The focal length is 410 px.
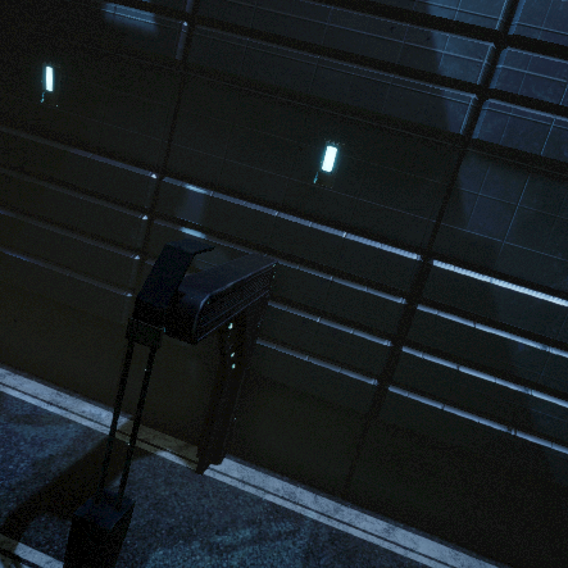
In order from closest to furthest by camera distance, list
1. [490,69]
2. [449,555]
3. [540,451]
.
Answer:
[490,69]
[540,451]
[449,555]

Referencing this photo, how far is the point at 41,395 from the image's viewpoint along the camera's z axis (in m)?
10.6

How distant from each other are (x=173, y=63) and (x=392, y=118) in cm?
476

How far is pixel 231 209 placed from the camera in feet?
28.9

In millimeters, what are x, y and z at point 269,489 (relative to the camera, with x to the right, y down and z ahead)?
(-264, 4559, 9466)

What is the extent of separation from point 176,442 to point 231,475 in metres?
1.57

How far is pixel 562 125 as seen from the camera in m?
6.89

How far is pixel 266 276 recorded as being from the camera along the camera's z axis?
8.24 m

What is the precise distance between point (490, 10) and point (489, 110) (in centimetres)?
172

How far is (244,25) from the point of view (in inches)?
315

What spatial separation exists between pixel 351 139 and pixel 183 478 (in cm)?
796

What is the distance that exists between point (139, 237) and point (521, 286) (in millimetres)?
8182

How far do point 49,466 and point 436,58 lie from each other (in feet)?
35.6

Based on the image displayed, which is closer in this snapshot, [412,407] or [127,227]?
[412,407]

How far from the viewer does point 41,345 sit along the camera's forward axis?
11015mm

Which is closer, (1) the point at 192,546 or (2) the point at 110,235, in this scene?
(1) the point at 192,546

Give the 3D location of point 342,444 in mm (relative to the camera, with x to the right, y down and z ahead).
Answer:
(1379, 3606, 9402)

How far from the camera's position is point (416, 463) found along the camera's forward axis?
29.7ft

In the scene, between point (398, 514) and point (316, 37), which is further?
point (398, 514)

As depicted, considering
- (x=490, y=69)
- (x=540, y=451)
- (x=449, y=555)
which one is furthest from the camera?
(x=449, y=555)

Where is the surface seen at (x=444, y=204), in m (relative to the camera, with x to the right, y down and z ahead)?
(3.29, -1.63, 8.06)

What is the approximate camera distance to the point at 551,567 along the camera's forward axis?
870 centimetres

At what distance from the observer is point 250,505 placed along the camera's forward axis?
29.2 feet
